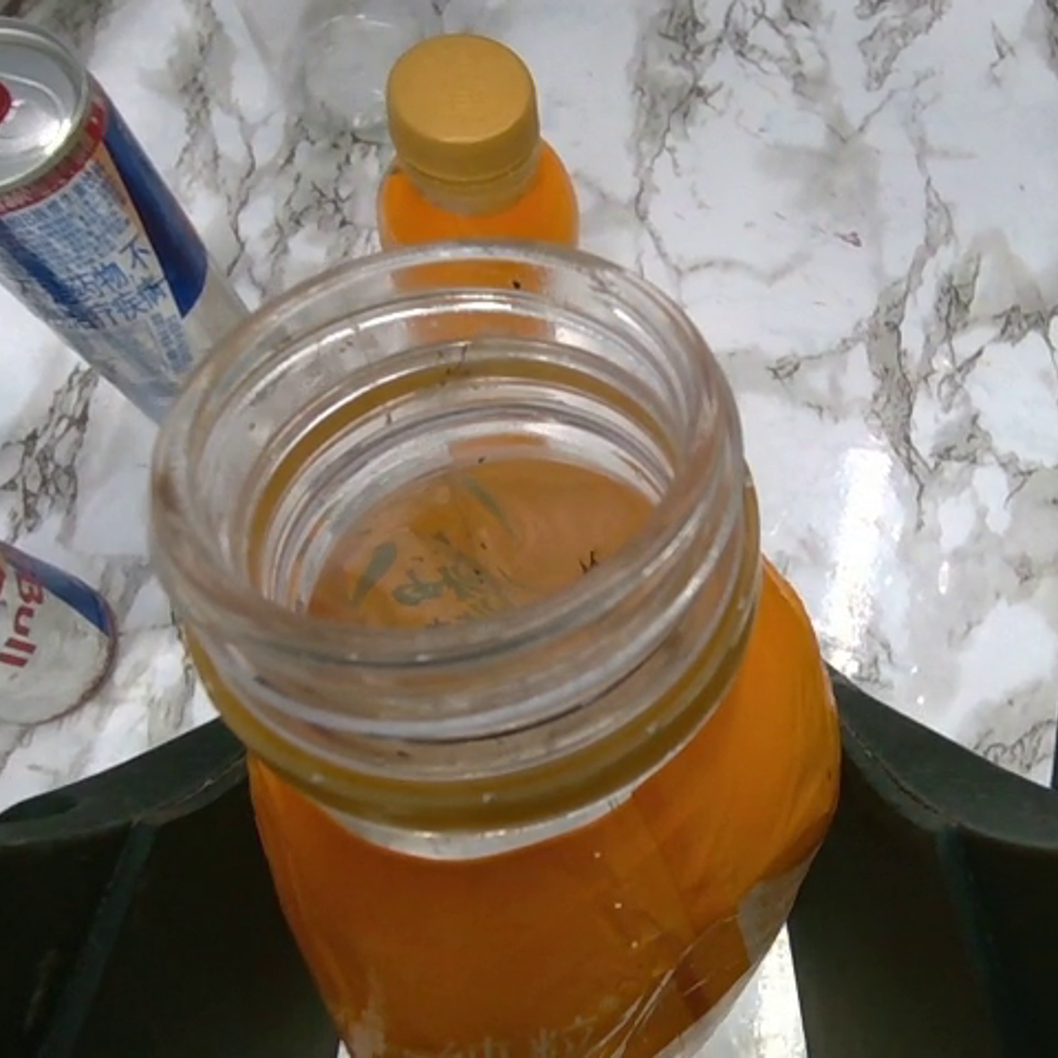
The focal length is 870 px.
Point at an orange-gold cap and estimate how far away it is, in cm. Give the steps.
Position in the image: (463, 120)
Edge pixels: (389, 110), (536, 110)
Apparent size = 536 - 389 = 147 px
True size ≈ 3.8 cm
Distance from the camera = focal length × true size / apparent size = 870 × 3.8 / 147 = 22.5 cm
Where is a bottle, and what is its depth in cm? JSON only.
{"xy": [472, 175], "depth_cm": 23.0}
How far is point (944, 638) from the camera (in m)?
0.31
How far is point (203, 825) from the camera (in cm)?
7.6
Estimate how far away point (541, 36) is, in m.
0.38
